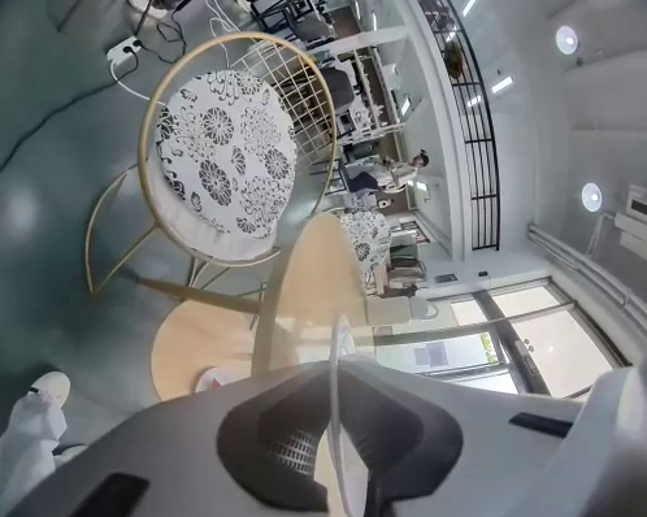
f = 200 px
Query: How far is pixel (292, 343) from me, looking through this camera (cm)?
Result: 14.6cm
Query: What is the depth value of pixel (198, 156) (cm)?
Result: 31.2cm
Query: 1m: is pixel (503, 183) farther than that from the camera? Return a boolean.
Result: True
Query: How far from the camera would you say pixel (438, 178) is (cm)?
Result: 393.9cm
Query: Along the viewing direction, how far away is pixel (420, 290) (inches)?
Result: 135.7in
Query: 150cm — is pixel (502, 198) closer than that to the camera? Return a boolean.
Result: False
